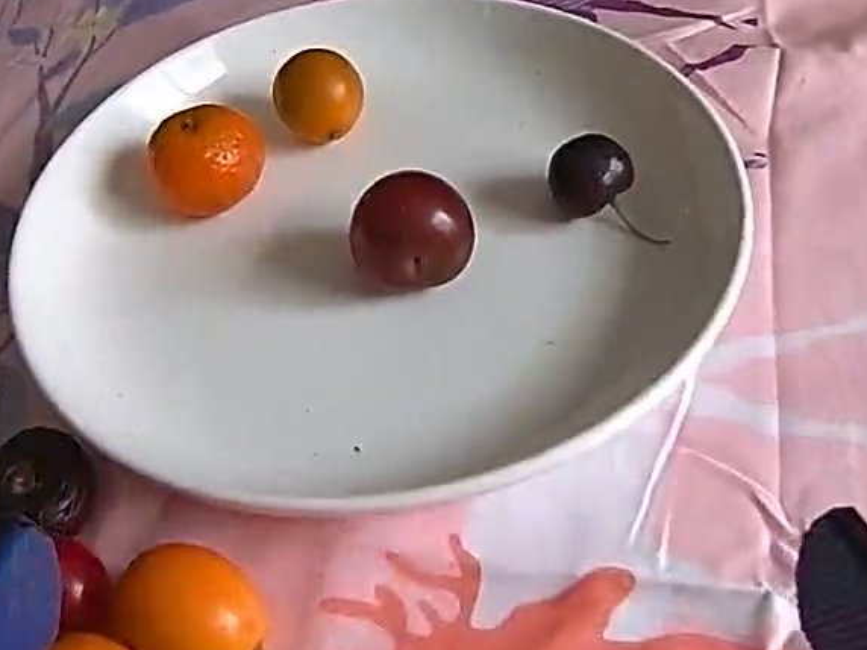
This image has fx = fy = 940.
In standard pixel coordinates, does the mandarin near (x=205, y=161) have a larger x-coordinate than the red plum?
No
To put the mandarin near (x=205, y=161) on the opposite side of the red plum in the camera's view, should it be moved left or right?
Right
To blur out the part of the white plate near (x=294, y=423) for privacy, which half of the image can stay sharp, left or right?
Right
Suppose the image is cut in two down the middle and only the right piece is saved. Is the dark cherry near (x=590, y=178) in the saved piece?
Yes
